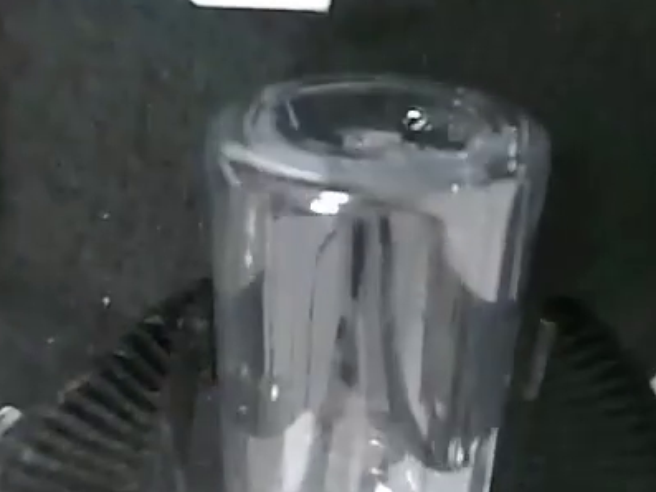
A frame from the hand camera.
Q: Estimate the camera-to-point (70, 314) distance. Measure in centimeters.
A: ~13.3 cm.
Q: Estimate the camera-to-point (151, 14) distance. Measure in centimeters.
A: ~10.7 cm.
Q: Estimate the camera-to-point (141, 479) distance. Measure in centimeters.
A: ~9.1 cm.
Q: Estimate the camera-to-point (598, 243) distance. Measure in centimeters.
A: ~12.3 cm.
